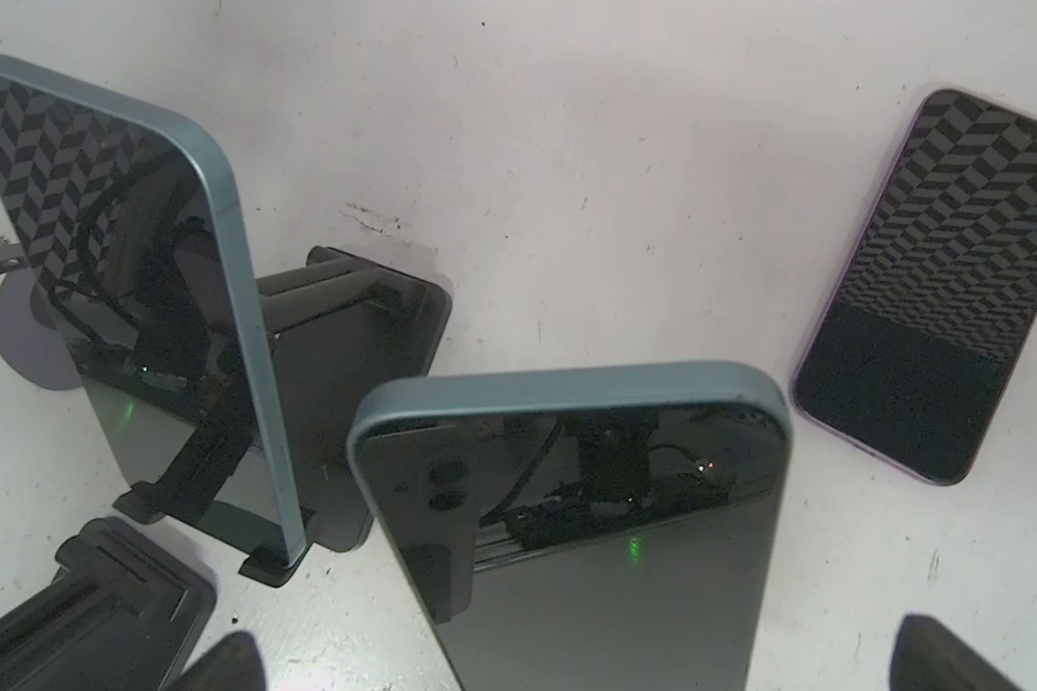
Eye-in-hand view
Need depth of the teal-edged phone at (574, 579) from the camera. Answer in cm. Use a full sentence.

The teal-edged phone at (574, 579) appears at a camera distance of 12.0 centimeters.

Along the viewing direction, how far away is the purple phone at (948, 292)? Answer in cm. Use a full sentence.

From where the picture was taken, the purple phone at (948, 292) is about 24.9 centimeters away.

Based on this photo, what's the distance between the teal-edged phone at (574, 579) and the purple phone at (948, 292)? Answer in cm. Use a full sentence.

A string stretched from the teal-edged phone at (574, 579) to the purple phone at (948, 292) would measure 21.1 centimeters.

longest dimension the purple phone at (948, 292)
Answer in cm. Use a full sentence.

The real-world length of the purple phone at (948, 292) comes to approximately 15.0 centimeters.

